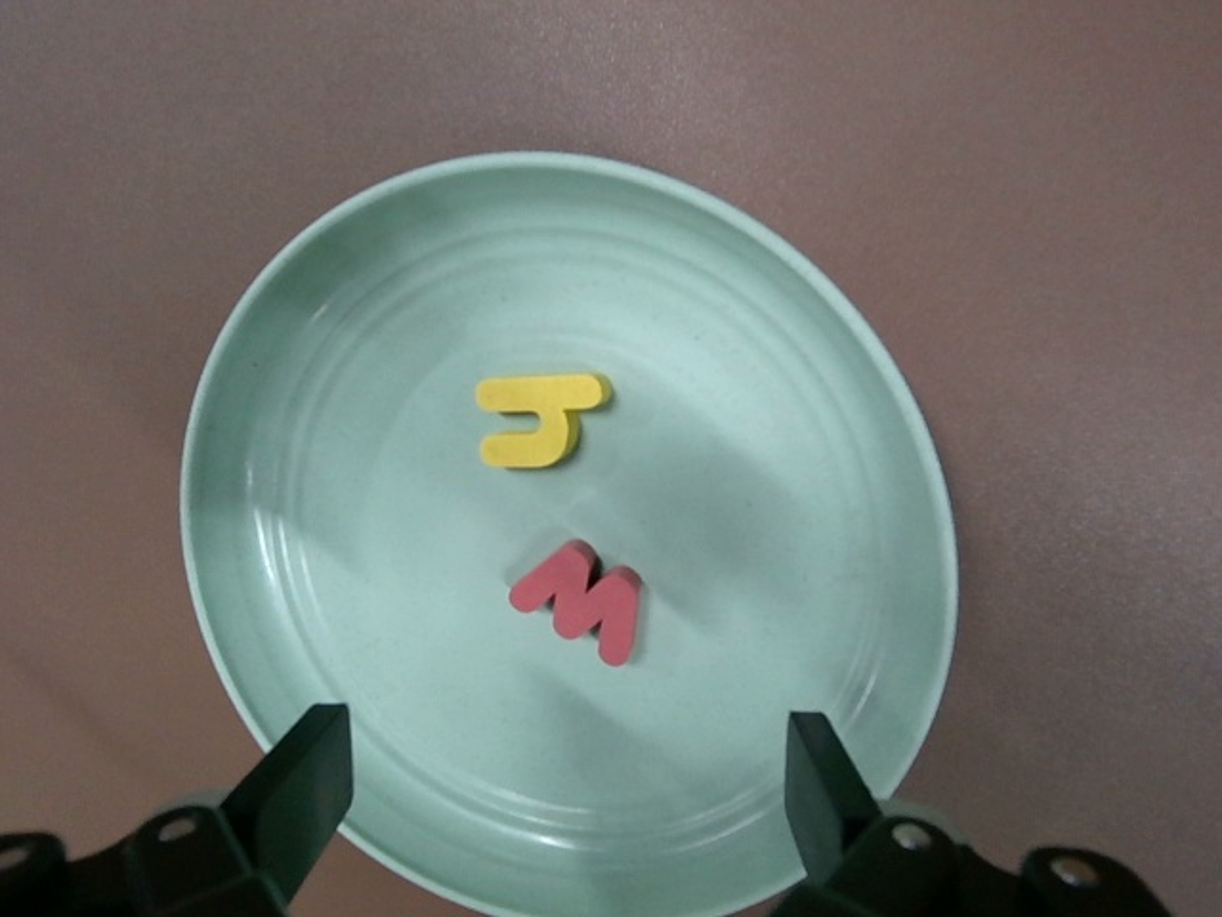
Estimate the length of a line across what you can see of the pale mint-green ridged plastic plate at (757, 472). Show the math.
Real size: about 19.6 cm
Opposite edges: (184, 534), (951, 534)
Apparent size = 951 - 184 = 767 px
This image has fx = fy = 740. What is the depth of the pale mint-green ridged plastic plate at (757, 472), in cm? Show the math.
Depth = focal length * real size / apparent size = 740 * 19.6 / 767 = 18.9 cm
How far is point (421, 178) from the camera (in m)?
0.167
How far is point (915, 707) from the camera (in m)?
0.166
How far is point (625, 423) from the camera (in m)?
0.192
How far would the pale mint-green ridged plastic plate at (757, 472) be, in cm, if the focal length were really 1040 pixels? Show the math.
Depth = focal length * real size / apparent size = 1040 * 19.6 / 767 = 26.6 cm
